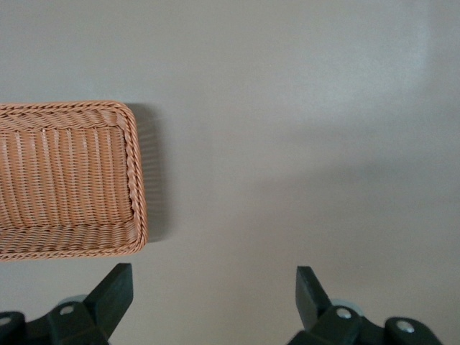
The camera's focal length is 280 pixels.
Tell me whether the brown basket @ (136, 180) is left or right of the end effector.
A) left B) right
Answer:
A) left
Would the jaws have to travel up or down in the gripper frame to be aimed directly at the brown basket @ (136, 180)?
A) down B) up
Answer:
B) up
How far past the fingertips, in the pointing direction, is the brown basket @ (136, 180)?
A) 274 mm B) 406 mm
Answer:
A) 274 mm
